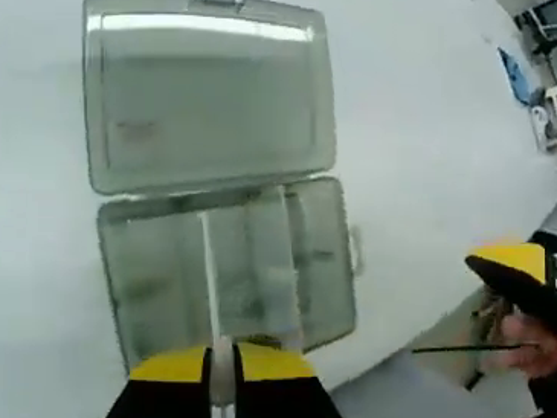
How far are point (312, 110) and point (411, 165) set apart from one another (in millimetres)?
187

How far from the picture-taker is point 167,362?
9.2cm

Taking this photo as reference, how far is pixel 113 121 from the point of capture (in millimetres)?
156

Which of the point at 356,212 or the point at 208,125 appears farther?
the point at 356,212

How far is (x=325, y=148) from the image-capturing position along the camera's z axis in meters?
0.23

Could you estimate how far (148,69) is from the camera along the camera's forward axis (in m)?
0.16

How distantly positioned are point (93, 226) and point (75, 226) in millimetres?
13

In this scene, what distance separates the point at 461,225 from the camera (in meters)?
0.41

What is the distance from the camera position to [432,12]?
0.47 m

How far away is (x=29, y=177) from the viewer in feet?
0.54

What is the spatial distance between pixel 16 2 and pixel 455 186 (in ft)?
1.77

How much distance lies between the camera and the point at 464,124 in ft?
1.49

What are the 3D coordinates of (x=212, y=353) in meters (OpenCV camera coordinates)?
(-0.021, 0.050, 0.104)

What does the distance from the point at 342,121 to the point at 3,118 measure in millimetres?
289

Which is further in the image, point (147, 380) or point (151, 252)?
point (151, 252)

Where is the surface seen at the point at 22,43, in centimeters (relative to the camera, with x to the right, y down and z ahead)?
(-18.3, -12.7, 16.0)

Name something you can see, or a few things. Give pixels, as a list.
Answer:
- clear plastic compartment box [150,272]
- thin pale divider [209,272]

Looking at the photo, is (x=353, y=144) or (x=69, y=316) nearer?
(x=69, y=316)
